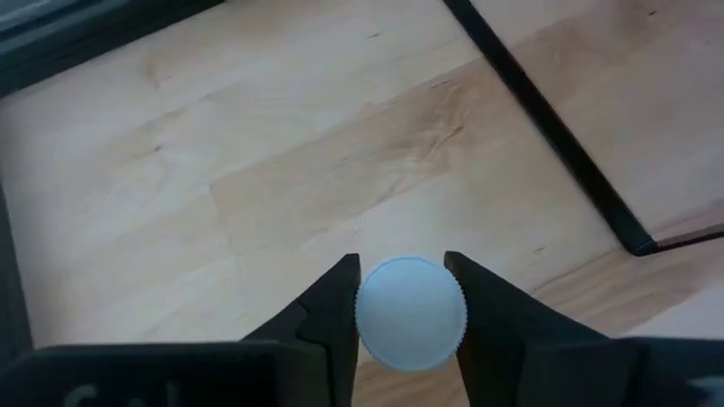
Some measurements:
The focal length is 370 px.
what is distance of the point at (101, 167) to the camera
approximately 17.3 centimetres

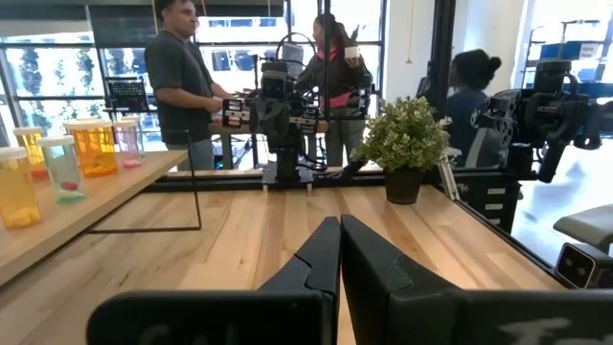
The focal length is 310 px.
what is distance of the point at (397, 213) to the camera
approximately 62.3 centimetres

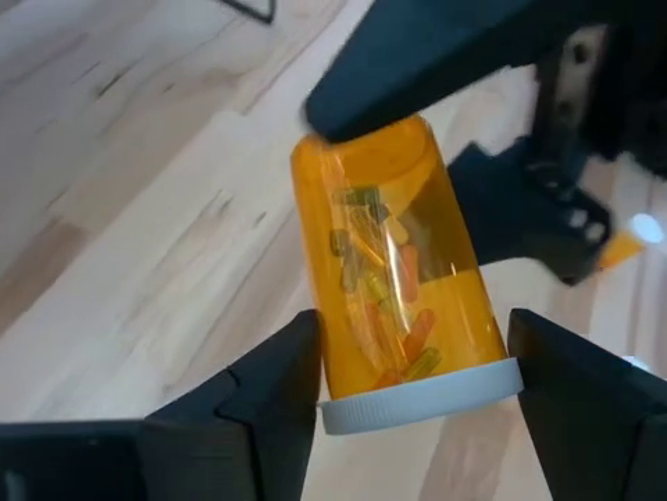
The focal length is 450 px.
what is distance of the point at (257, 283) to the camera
approximately 31.8 centimetres

